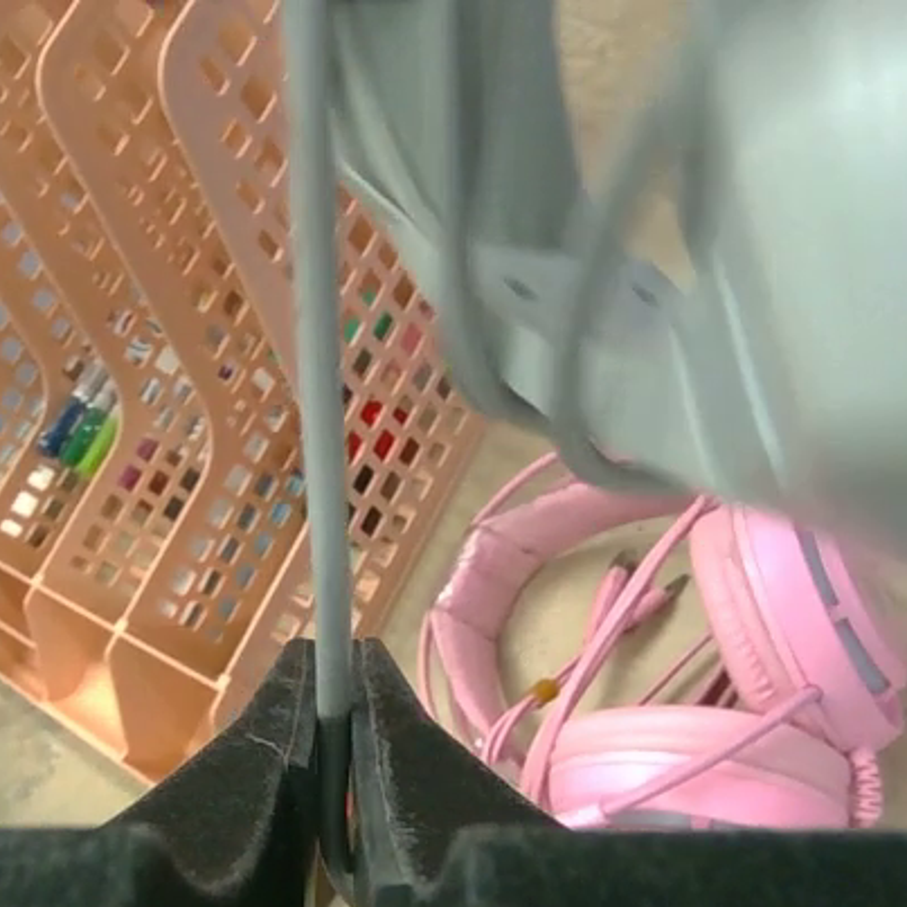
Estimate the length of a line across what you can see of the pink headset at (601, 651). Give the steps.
Physical size ≈ 19.7 cm
Edges: (435, 606), (898, 732)
Size in pixels = √((898 - 435)² + (732 - 606)²) = 480 px
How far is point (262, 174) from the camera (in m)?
0.385
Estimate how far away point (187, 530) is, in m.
0.512
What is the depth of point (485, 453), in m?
0.539
